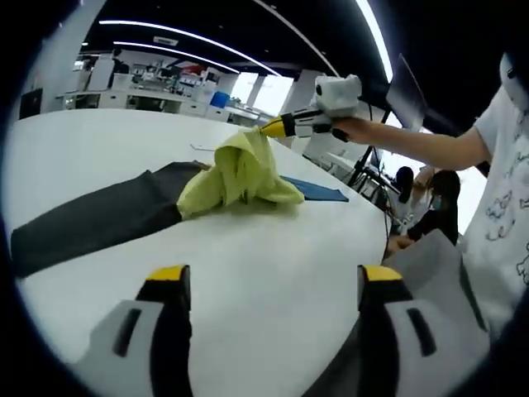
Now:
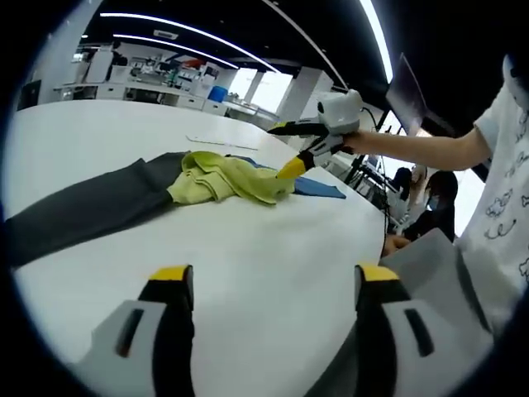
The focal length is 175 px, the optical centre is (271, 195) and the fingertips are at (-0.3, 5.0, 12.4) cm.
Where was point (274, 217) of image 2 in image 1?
[279, 224]
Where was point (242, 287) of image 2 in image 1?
[246, 291]
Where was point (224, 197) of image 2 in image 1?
[230, 203]
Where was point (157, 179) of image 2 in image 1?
[164, 189]
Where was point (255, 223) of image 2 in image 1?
[260, 230]
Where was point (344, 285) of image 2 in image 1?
[345, 287]
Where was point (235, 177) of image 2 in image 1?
[241, 182]
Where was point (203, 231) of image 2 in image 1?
[210, 237]
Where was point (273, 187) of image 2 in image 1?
[276, 192]
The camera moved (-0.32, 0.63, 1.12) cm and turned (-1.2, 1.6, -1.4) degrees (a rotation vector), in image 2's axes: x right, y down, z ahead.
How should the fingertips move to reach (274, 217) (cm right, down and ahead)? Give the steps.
Same point in image 1: (279, 224)
Lens distortion: small
With the camera's turn undone = (279, 224) rotated by (1.2, -1.6, 1.4) degrees = (273, 220)
Parallax in y = 220 − 217 = 3 px, too small to triangulate
Depth by eye ≈ 31.9 cm
Right of the camera ≈ 0.5 cm
Down from the camera ≈ 4.2 cm
From the fingertips = (right, down, depth) − fingertips = (0.5, 4.2, 31.9) − (-0.3, 5.0, 12.4) = (0.8, -0.8, 19.5) cm
Would closing now pinch that exact spot? no
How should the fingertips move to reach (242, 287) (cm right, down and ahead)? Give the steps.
Same point in image 1: (246, 291)
Lens distortion: too large to triangulate
Depth by eye ≈ 16.9 cm
Right of the camera ≈ -3.2 cm
Down from the camera ≈ 10.0 cm
From the fingertips = (right, down, depth) − fingertips = (-3.2, 10.0, 16.9) − (-0.3, 5.0, 12.4) = (-2.9, 5.0, 4.5) cm
Would closing now pinch that exact spot? no
